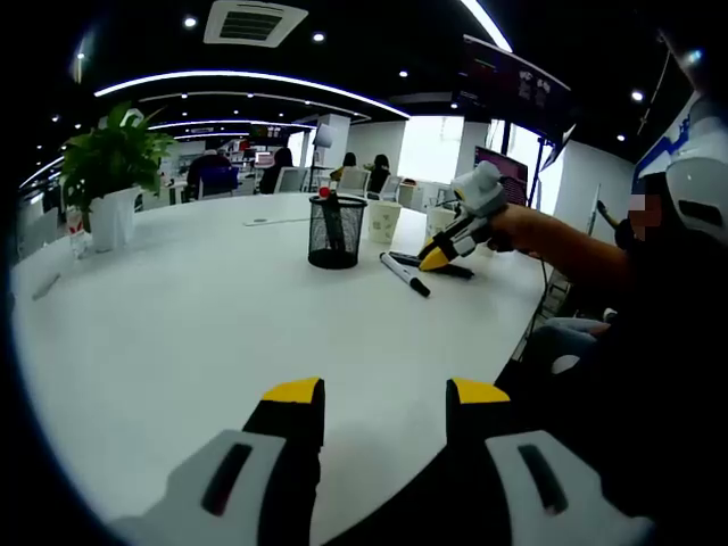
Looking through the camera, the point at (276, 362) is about 0.17 meters away.
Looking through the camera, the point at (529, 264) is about 0.57 meters away.
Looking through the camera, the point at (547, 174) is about 3.28 meters away.
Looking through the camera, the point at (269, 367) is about 0.17 meters away.
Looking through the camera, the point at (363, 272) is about 0.36 meters away.
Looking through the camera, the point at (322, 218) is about 0.33 meters away.
